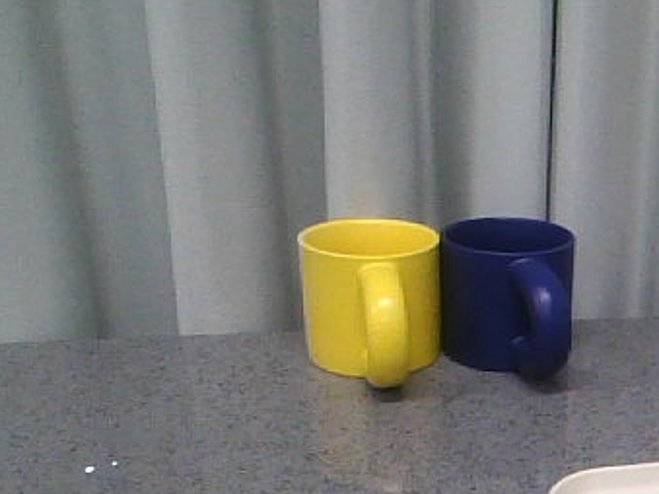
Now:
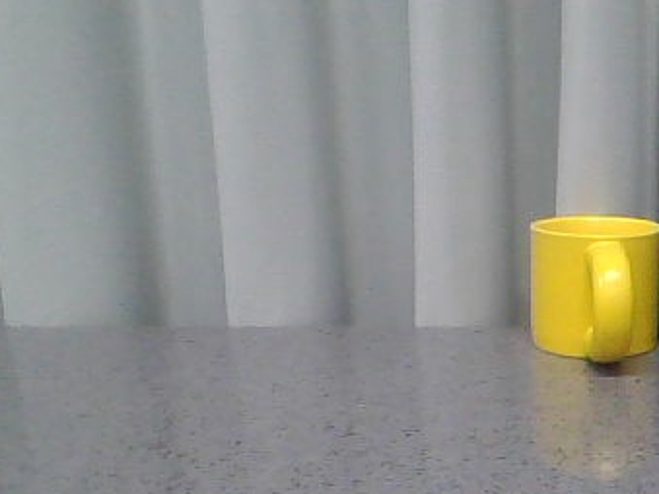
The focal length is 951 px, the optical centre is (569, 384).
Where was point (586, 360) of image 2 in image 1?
[364, 382]
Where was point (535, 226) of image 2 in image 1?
[303, 239]
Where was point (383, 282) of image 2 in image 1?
[141, 282]
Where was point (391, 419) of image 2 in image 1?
[149, 482]
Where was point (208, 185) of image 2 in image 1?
out of view
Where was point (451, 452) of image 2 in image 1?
out of view
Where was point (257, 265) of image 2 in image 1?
out of view
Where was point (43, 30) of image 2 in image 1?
out of view
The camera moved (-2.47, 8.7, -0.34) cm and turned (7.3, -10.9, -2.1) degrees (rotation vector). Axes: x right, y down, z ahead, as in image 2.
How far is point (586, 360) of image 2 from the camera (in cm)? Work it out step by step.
Match in image 1: (364, 382)
Lens distortion: small
Corrected for the turn = (364, 382) rotated by (-7.3, 10.9, 2.1) degrees = (545, 499)
Shift in y = 499 - 360 = 139 px
Pixels from centre = 499 - 384 = 115 px
Depth = (focal length * move down - pixels from centre * move ahead) / shift = (951 * 8.7 - 115 * (-0.34)) / 139 = (8273.7 - (-39.1)) / 139 = 8312.8 / 139 = 59.8 cm
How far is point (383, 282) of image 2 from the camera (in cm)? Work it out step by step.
Match in image 1: (141, 282)
Lens distortion: small
Corrected for the turn = (141, 282) rotated by (-7.3, 10.9, 2.1) degrees = (347, 395)
Shift in y = 395 - 282 = 113 px
Pixels from centre = 395 - 384 = 11 px
Depth = (focal length * move down - pixels from centre * move ahead) / shift = (951 * 8.7 - 11 * (-0.34)) / 113 = (8273.7 - (-3.74)) / 113 = 8277.44 / 113 = 73.3 cm
